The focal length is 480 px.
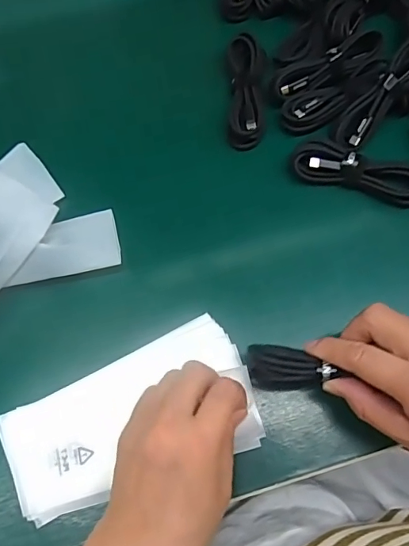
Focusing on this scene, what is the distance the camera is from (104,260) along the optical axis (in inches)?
14.46

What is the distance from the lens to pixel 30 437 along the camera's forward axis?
340 millimetres

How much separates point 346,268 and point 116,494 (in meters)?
0.235

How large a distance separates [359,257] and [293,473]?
0.172m

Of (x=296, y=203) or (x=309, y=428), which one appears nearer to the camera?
(x=309, y=428)

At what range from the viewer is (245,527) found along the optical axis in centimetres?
35.0

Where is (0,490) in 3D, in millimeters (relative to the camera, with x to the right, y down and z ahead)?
(-140, 150, 334)

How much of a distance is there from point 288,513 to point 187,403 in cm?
13.5

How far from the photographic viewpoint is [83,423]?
34.6 centimetres

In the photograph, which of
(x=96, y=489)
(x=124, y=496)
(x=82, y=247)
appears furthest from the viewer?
(x=82, y=247)

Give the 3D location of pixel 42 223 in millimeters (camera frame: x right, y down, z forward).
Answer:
(-122, -38, 360)

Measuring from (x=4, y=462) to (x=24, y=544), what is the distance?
0.054m

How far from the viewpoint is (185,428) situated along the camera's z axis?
27.6cm

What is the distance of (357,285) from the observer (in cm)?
38.2

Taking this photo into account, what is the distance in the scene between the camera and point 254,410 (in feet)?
1.122

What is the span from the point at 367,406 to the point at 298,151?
0.209m

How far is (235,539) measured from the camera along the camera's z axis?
1.113ft

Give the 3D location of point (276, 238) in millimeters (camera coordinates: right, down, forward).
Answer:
(59, -29, 396)

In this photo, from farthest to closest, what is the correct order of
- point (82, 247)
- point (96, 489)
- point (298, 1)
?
point (298, 1)
point (82, 247)
point (96, 489)

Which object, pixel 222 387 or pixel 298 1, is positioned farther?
pixel 298 1

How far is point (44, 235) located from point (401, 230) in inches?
11.22

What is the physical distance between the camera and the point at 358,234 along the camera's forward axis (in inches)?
15.40

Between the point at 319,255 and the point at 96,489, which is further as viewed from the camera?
the point at 319,255
